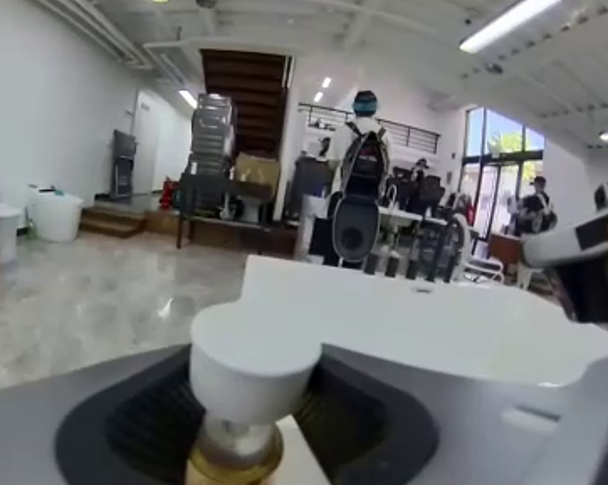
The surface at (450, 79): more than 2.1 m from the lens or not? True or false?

true

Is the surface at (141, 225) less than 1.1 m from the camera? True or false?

false

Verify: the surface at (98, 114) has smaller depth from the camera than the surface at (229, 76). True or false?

true

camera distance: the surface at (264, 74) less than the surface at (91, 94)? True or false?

false

